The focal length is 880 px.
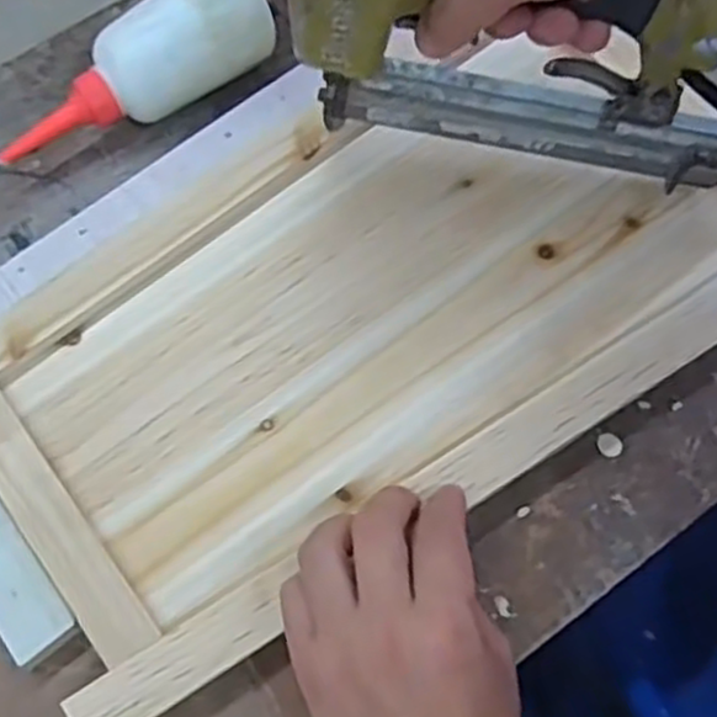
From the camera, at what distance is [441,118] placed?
1.517 ft

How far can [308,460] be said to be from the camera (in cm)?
42.9

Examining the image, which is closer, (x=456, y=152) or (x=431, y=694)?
(x=431, y=694)

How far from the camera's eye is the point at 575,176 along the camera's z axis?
0.498 metres

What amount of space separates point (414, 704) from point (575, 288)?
0.771ft

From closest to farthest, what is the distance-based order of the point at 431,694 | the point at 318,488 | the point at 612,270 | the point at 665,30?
the point at 431,694
the point at 665,30
the point at 318,488
the point at 612,270

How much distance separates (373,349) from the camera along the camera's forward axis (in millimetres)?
452

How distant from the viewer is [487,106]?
0.454 metres

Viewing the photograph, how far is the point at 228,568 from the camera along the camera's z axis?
406 millimetres

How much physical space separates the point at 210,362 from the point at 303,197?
4.23 inches

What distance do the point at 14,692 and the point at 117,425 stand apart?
0.437 feet

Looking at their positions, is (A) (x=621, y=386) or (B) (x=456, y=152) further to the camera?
(B) (x=456, y=152)

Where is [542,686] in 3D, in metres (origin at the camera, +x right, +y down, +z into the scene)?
(0.107, 0.192, 0.509)

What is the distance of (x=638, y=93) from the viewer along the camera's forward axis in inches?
17.08

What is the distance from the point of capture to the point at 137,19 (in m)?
0.478

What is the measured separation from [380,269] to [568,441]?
0.132 m

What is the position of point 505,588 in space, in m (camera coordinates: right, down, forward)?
(0.069, 0.108, 0.411)

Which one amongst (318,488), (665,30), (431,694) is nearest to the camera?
(431,694)

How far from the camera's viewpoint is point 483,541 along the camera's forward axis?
0.416 meters

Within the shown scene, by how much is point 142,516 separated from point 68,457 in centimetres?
4.8

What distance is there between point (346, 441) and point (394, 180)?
0.490 feet

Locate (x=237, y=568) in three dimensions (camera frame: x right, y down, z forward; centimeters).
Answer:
(-5.8, 9.9, 40.5)

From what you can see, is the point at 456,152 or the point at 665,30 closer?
the point at 665,30
